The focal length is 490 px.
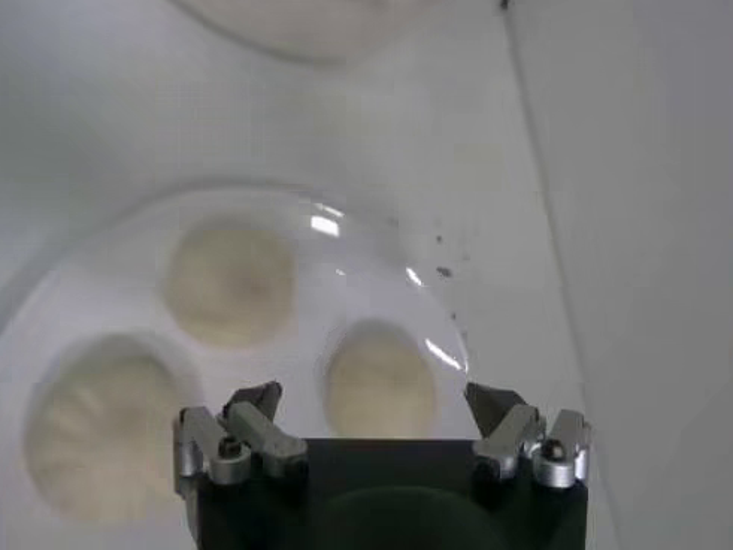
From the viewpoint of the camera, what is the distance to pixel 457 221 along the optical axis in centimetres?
40.8

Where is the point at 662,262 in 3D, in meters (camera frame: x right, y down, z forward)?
(0.242, -0.010, 0.405)

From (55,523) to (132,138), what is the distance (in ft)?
0.746

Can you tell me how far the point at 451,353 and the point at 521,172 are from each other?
0.618ft

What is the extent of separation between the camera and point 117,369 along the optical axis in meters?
0.277

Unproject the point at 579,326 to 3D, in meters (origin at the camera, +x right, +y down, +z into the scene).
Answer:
(0.192, 0.046, 0.445)

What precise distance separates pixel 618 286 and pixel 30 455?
1.485ft

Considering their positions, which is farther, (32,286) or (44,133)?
(44,133)

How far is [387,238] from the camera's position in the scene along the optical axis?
1.213 ft

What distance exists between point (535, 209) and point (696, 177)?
0.401 feet

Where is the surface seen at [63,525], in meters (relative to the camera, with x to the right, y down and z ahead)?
(-0.161, 0.133, 0.252)

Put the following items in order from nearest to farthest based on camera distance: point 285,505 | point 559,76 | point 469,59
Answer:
point 285,505 → point 469,59 → point 559,76

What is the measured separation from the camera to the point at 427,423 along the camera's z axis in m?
0.358

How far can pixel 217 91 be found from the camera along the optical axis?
341 mm

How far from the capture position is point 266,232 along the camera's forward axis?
1.069 feet

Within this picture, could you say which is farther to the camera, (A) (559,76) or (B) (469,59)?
(A) (559,76)

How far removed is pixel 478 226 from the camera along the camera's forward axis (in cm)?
41.7

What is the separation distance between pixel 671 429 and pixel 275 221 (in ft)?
1.128

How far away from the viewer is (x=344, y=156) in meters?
0.375

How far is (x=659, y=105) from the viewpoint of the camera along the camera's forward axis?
42.0 cm

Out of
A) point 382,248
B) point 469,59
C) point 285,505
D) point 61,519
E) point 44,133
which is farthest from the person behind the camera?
point 469,59

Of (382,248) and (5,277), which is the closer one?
(5,277)

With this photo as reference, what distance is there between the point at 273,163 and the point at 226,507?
0.854 feet
